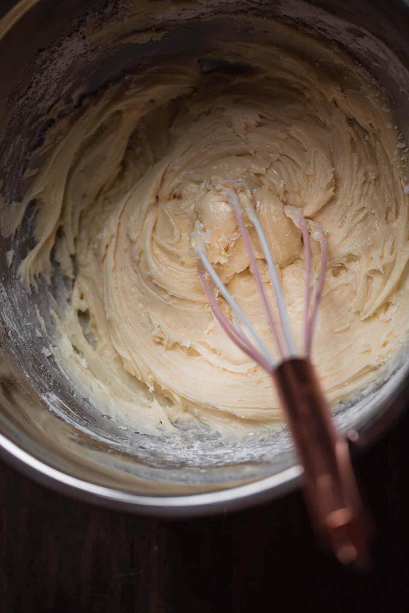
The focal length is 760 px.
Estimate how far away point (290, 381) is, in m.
0.407
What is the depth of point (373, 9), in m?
0.499
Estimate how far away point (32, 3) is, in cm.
51.8
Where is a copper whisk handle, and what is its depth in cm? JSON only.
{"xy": [322, 461], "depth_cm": 37.6}
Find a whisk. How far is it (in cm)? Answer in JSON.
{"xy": [296, 380], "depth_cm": 40.6}
